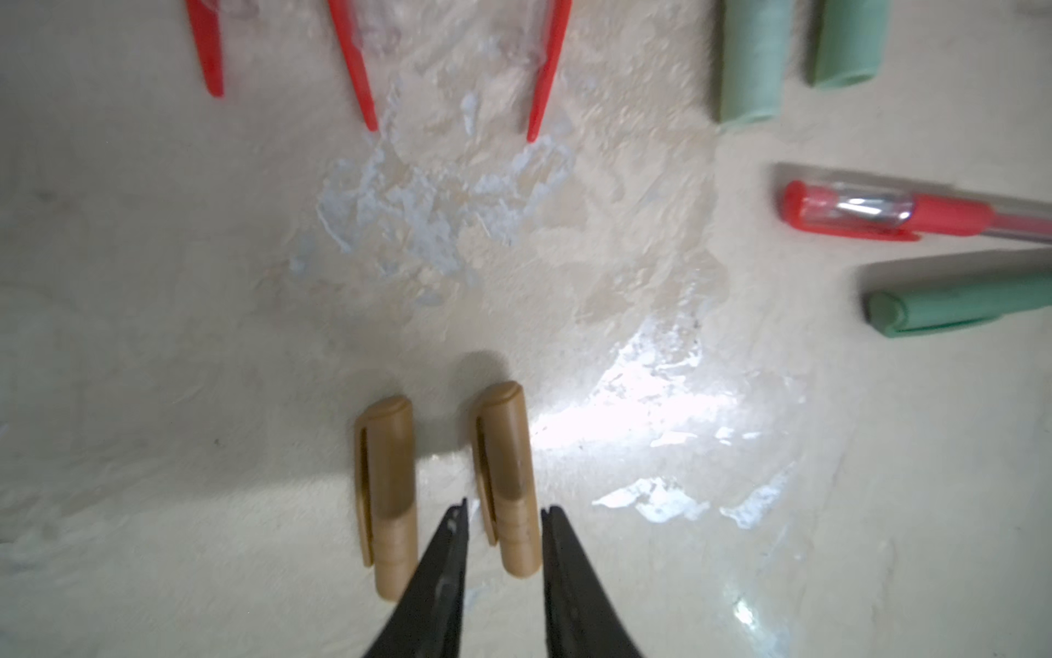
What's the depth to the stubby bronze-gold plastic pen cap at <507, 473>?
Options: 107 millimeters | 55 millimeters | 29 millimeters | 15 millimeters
107 millimeters
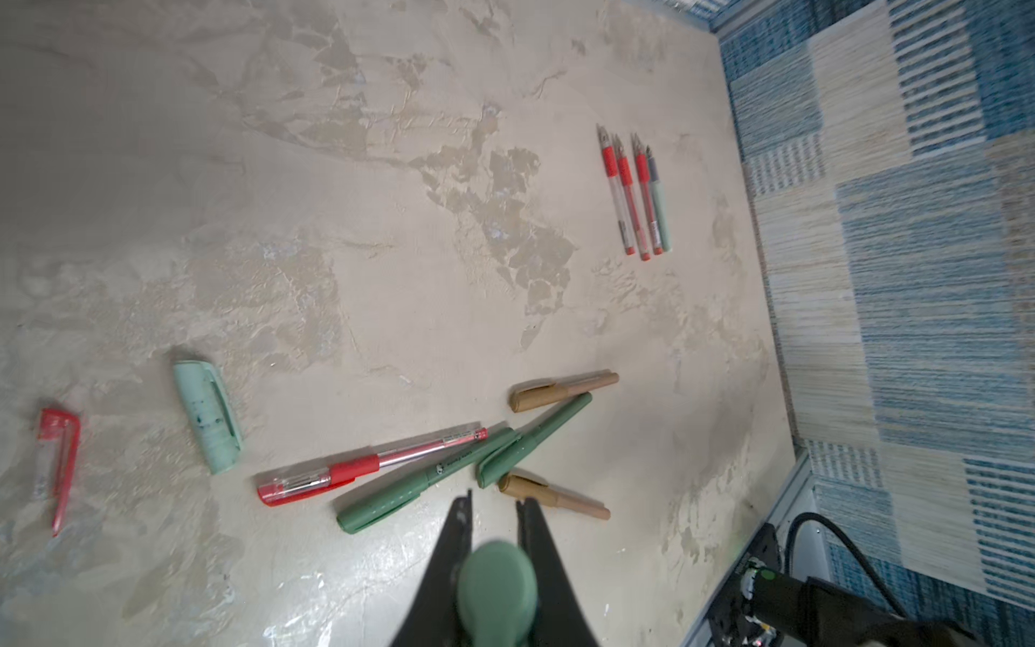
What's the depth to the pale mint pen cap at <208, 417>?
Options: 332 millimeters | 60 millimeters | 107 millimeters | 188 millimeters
188 millimeters
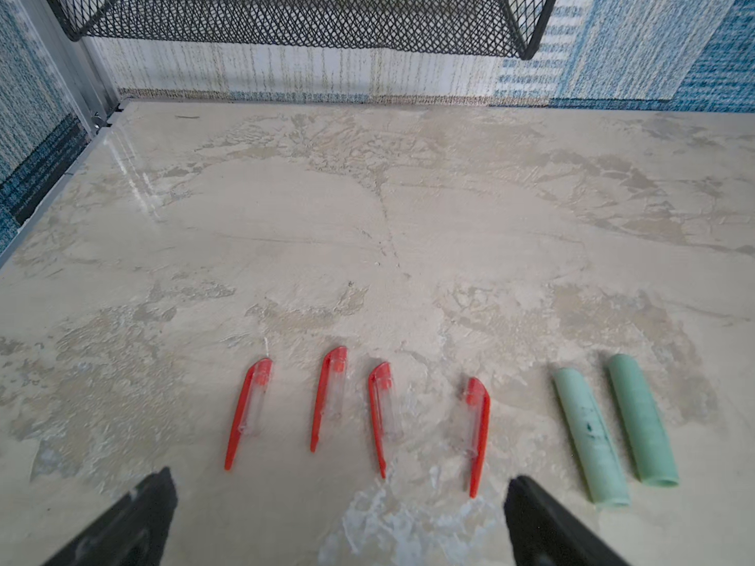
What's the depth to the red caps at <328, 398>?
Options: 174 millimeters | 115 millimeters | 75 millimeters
174 millimeters
